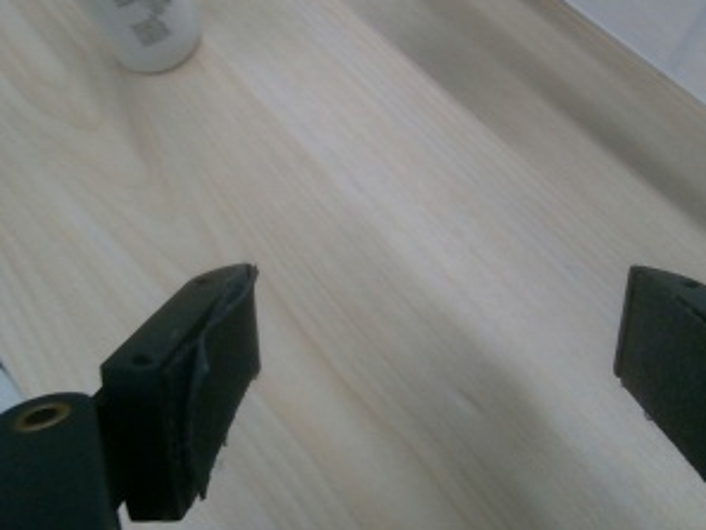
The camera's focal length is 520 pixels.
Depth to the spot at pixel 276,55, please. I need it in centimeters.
approx. 18.1 centimetres
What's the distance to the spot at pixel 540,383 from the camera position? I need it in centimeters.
approx. 13.9 centimetres
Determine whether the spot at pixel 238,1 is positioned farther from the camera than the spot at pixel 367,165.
yes
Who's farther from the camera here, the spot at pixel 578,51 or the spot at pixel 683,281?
the spot at pixel 578,51
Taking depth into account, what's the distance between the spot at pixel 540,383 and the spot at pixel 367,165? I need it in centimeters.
approx. 8.4 centimetres
